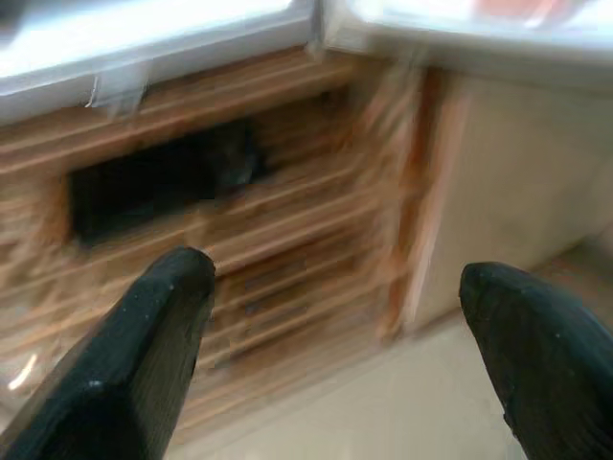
### I'd like the distance from the camera to the spot at pixel (215, 409). Answer in a sentence.
The estimated depth of the spot at pixel (215, 409) from the camera is 83.4 centimeters.

### I'd like the distance from the camera to the spot at pixel (104, 28). Answer in a sentence.
The estimated depth of the spot at pixel (104, 28) from the camera is 32.2 centimeters.

### I'd like the distance from the camera to the spot at pixel (588, 337). Answer in a sentence.
The estimated depth of the spot at pixel (588, 337) from the camera is 6.2 centimeters.

### I'd like the distance from the camera to the spot at pixel (287, 77). Answer in a sentence.
The estimated depth of the spot at pixel (287, 77) from the camera is 35.2 centimeters.

### I'd like the distance from the camera to the spot at pixel (423, 310). Answer in a sentence.
The estimated depth of the spot at pixel (423, 310) from the camera is 82.1 centimeters.

### I'd like the distance from the camera to the spot at pixel (464, 34). Answer in a sentence.
The estimated depth of the spot at pixel (464, 34) from the camera is 19.5 centimeters.

### So how far away from us is the spot at pixel (394, 161) in this picture? Answer in a sentence.
Measured from the camera, the spot at pixel (394, 161) is 51.2 centimeters away.

